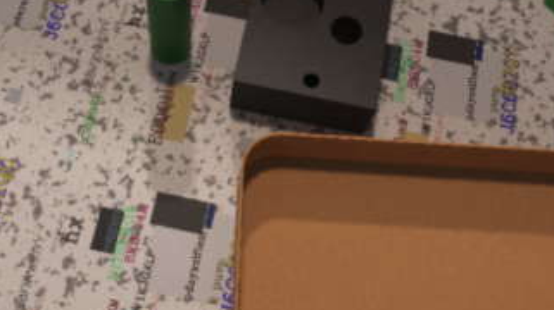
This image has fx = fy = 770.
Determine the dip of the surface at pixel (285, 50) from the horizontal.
0°

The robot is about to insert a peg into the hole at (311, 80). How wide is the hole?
1 centimetre

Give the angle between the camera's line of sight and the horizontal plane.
68°

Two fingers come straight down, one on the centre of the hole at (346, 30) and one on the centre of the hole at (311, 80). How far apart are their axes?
5 centimetres

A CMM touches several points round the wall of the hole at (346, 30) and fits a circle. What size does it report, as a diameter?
2 centimetres

